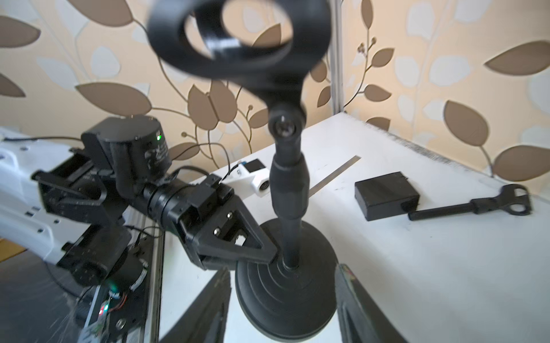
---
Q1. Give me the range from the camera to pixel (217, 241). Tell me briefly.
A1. Estimated at 20.1 centimetres.

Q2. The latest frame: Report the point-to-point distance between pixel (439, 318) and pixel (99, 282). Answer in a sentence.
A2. They're about 54.6 centimetres apart.

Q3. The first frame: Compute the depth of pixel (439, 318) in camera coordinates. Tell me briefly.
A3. Depth: 26.8 centimetres.

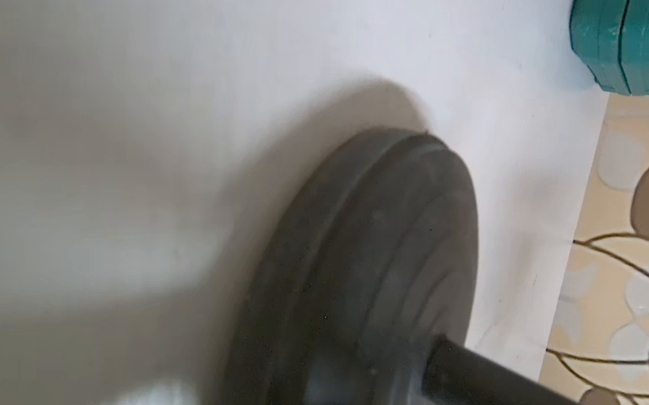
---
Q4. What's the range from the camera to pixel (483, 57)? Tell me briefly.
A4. Approximately 16.7 centimetres.

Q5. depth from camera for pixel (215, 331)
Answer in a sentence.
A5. That's 8.7 centimetres.

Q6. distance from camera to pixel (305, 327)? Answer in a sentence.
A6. The depth is 8.7 centimetres.

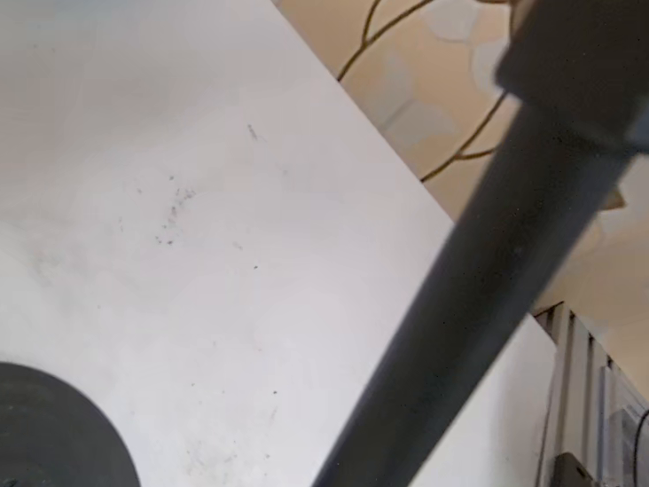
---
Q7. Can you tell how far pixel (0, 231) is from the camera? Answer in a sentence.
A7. I'd estimate 24.9 centimetres.

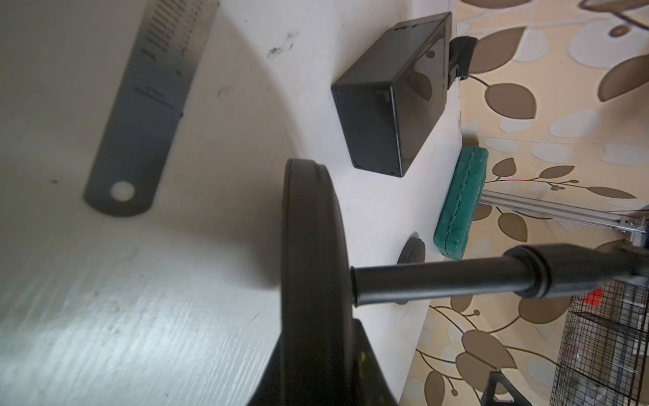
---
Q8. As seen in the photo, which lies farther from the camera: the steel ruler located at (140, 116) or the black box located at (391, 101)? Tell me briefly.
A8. the black box

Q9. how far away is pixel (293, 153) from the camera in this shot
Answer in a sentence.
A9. It's about 14.3 centimetres away.

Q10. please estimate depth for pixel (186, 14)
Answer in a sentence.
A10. Pixel (186, 14) sits about 8.6 centimetres away.

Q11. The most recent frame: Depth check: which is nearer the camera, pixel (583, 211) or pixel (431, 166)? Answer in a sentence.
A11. Pixel (431, 166) is nearer the lens.

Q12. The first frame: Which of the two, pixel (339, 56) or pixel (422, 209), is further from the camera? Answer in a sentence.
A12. It would be pixel (339, 56).

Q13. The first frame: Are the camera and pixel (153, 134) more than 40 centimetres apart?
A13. Nope.

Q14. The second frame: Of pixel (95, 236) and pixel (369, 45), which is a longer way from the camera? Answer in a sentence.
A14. It would be pixel (369, 45).

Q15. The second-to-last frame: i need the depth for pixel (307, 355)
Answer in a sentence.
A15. It's about 35.4 centimetres away.

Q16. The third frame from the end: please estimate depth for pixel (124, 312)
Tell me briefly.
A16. Estimated at 7.1 centimetres.

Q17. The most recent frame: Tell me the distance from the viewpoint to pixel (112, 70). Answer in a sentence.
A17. Its depth is about 7.5 centimetres.

